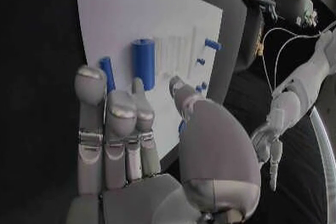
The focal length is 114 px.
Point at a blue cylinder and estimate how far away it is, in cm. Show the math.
Location: (143, 62)
Endpoints: (132, 64), (155, 64)
Span in the image = 155 - 132 = 23 px
Actual span ≈ 3.3 cm
Depth = focal length * actual span / span in the image = 114 * 3.3 / 23 = 16.4 cm
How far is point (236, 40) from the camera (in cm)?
48.5
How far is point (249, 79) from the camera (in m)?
1.92
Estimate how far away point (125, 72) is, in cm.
17.0
